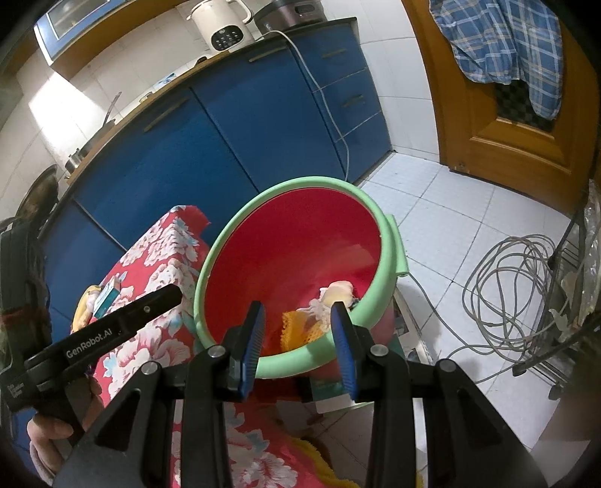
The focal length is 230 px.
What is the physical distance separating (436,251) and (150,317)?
0.829 m

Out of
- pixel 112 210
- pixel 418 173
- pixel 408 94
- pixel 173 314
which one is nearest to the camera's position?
pixel 173 314

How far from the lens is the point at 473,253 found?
635mm

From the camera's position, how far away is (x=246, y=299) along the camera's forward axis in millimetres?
355

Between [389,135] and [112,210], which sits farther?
[389,135]

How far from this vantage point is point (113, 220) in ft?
1.702

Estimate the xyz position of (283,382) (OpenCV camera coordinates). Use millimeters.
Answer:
(-27, 235, 356)

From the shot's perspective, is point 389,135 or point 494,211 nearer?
point 494,211

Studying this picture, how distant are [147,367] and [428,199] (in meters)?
1.038

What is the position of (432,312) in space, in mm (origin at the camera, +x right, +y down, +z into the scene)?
(406, 194, 599)

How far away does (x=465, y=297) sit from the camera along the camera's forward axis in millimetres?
568

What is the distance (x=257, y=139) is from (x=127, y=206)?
0.465 m

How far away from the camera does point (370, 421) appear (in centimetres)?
47.4

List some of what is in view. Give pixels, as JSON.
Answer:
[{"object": "yellow scrap", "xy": [85, 308]}, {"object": "grey cable coil", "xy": [507, 293]}]

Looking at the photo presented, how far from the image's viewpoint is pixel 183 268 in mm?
315

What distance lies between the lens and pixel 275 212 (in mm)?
341

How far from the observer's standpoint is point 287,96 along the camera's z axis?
2.229 feet

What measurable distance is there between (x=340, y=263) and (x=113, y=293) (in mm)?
444
